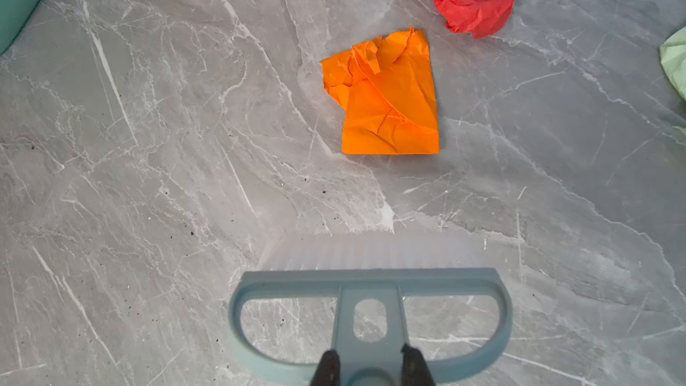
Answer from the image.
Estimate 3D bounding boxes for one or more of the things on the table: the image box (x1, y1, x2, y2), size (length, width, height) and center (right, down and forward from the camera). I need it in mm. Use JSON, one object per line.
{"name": "orange crumpled paper", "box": [321, 27, 440, 155], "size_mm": [100, 89, 34], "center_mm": [30, -78, 269]}

